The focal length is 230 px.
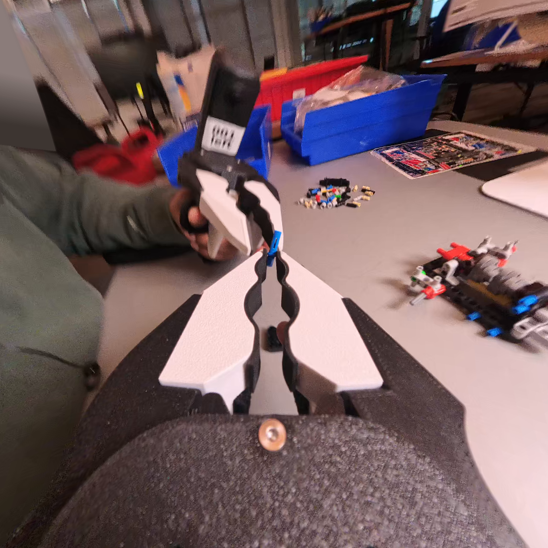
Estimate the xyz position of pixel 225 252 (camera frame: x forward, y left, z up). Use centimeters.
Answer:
(26.7, 5.6, 2.4)

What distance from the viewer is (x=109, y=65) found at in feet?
13.79

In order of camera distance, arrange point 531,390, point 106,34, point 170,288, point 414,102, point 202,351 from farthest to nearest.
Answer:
point 106,34, point 414,102, point 170,288, point 531,390, point 202,351

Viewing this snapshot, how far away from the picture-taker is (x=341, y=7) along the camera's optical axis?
500.4cm

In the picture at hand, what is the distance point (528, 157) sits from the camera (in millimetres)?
360

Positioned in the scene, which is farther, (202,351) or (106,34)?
(106,34)

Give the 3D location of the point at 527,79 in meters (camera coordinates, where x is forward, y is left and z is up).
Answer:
(1.253, -1.374, 1.050)

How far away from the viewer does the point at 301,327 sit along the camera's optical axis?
81 mm

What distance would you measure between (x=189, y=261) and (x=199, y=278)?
0.159 feet

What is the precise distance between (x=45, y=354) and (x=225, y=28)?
22.738 feet

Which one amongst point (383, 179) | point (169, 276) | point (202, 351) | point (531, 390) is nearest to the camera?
point (202, 351)

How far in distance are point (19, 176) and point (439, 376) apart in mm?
484

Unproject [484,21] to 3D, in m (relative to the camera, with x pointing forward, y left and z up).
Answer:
(0.290, -0.264, 0.316)

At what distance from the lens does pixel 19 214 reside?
0.24 m

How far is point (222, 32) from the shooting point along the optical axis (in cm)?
478.0

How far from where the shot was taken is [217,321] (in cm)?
8.3

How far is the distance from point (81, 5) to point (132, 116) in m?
1.77

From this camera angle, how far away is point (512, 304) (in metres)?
0.18

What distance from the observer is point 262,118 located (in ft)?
2.07

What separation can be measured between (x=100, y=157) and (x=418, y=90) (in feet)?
3.02

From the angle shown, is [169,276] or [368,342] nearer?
[368,342]

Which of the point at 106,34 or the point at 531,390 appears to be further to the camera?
the point at 106,34

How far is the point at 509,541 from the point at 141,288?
349 mm
